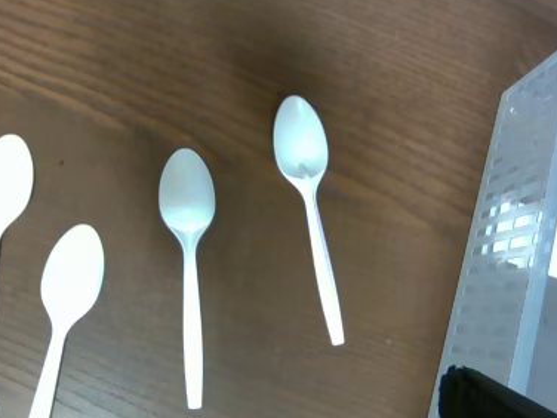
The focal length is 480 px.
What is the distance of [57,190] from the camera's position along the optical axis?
300 mm

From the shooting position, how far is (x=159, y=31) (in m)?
0.34

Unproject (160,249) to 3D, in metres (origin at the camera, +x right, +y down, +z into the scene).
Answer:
(-0.078, 0.027, 0.308)

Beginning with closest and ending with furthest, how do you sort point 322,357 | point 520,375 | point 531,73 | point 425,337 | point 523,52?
point 520,375, point 322,357, point 425,337, point 531,73, point 523,52

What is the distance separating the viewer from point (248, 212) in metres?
0.33

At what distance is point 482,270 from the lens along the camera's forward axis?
0.33 metres

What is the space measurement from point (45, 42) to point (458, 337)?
1.127 ft

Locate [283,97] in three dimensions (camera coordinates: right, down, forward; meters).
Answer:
(0.002, -0.080, 0.351)

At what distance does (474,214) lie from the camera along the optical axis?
0.37 m

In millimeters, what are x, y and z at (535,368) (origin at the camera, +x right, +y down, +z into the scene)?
(174, 110, 352)

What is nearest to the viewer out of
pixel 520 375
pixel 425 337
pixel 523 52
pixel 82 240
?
pixel 520 375

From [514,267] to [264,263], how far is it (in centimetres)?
14.6

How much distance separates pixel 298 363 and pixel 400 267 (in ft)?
0.32

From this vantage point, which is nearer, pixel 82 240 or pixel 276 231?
pixel 82 240

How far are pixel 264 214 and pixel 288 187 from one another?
0.03 m

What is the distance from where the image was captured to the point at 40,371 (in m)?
0.28

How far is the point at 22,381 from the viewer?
0.27 metres

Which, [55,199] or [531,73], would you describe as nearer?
[55,199]

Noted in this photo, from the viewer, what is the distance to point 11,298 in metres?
0.28

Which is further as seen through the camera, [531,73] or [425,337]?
[531,73]

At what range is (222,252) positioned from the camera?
31.8 cm

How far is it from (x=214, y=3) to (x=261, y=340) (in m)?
0.24

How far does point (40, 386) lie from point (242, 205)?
6.77 inches
